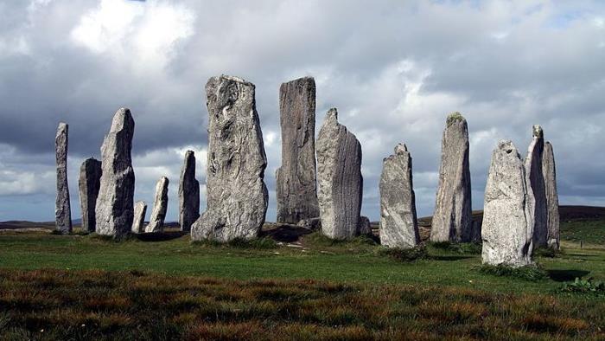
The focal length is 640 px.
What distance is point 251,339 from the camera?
23.8 feet

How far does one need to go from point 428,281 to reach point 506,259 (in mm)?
3686

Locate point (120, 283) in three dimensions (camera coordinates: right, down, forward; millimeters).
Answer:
(-3055, 1894, 10812)

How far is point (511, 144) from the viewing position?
18000mm

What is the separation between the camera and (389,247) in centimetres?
2261

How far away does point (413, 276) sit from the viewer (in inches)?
635

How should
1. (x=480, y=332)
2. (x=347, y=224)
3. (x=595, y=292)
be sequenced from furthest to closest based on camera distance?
(x=347, y=224) > (x=595, y=292) > (x=480, y=332)

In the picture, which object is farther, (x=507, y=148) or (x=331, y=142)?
(x=331, y=142)

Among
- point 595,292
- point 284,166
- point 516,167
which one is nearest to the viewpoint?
point 595,292

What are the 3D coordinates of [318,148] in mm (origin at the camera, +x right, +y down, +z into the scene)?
(691, -952, 27812)

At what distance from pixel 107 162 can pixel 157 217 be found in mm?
9844

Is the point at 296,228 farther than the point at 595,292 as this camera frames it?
Yes

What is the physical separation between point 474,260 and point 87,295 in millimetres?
15955

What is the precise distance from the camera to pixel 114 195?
96.0ft

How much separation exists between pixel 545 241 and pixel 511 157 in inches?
534

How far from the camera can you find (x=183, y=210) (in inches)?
1548

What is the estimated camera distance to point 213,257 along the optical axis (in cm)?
2148

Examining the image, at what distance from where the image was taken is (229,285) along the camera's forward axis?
439 inches

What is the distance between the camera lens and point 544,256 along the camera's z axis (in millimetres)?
26188

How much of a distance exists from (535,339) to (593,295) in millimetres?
5454

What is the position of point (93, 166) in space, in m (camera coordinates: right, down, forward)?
(-12.55, -0.23, 38.72)

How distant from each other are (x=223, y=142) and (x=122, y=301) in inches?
717

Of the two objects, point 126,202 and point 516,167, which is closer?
point 516,167
